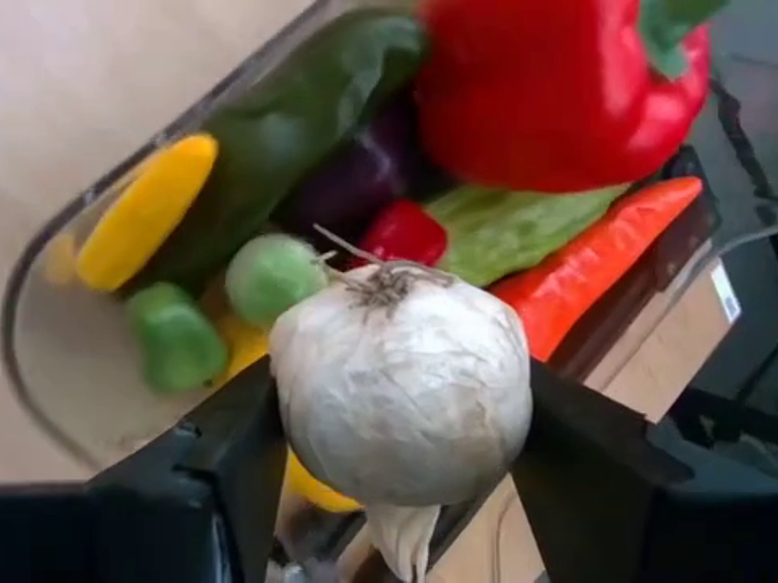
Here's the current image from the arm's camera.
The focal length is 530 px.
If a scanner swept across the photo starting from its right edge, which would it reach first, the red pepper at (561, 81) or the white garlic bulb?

the red pepper

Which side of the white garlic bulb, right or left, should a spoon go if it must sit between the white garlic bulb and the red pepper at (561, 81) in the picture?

right

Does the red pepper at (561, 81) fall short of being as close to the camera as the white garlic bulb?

yes

